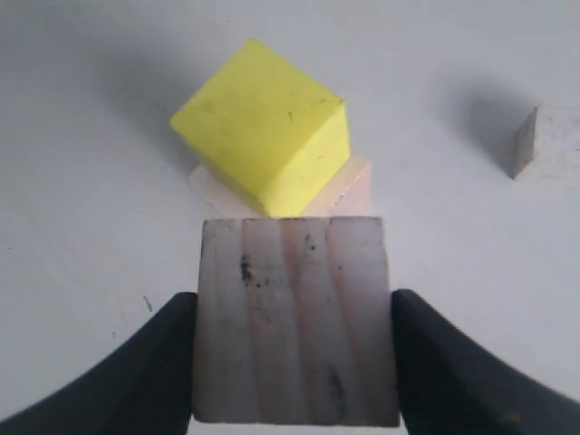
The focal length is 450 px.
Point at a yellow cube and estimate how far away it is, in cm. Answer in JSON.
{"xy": [265, 126], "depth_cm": 19.9}
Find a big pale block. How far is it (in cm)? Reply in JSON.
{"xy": [265, 353], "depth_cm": 8.5}
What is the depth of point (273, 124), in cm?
19.9
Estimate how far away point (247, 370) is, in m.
0.079
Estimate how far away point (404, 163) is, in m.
0.334
